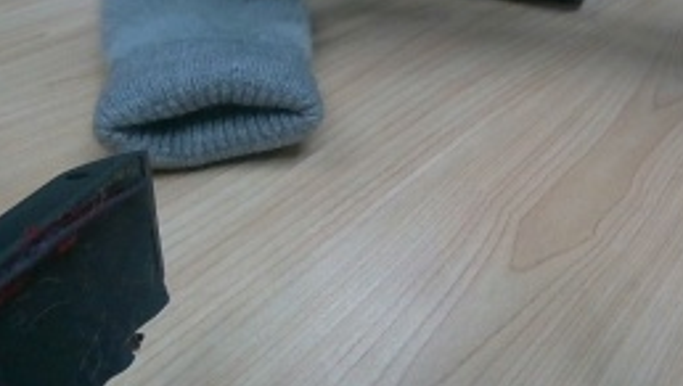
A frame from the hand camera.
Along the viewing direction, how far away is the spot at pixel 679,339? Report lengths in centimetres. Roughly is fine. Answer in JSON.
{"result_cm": 16}
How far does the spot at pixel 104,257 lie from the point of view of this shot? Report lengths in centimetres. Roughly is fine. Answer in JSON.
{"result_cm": 8}
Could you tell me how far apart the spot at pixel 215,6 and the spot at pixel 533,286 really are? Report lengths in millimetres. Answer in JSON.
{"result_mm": 192}
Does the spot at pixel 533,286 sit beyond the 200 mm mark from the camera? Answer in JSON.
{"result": false}
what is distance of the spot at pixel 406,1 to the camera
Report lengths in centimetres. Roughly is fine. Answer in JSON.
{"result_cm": 35}
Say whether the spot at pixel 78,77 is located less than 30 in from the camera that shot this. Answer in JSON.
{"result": true}
